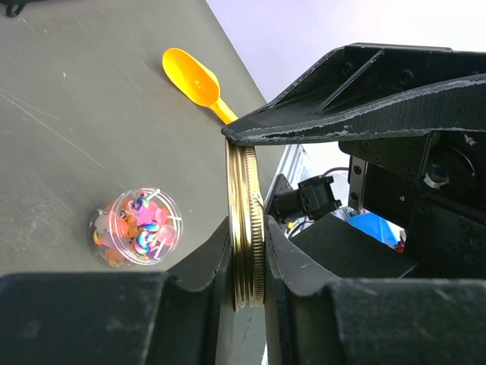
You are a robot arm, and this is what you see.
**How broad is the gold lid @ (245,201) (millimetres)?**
11 millimetres

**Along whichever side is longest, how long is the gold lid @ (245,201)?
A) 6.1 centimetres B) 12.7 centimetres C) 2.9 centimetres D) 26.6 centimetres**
A

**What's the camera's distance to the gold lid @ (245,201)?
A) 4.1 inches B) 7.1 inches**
A

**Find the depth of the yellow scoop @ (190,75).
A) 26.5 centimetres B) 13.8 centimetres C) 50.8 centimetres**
C

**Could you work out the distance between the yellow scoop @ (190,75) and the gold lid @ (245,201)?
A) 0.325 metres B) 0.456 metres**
B

